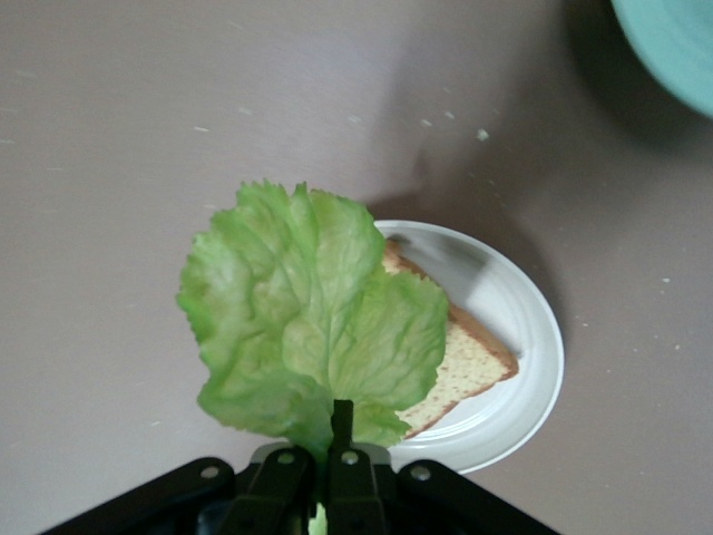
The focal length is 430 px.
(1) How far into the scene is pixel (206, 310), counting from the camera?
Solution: about 13.7 cm
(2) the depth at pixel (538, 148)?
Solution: about 22.1 cm
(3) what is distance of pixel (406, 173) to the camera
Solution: about 23.8 cm
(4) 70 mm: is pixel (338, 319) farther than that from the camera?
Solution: yes
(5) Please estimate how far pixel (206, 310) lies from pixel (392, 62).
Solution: about 15.4 cm
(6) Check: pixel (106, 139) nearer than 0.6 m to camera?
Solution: yes
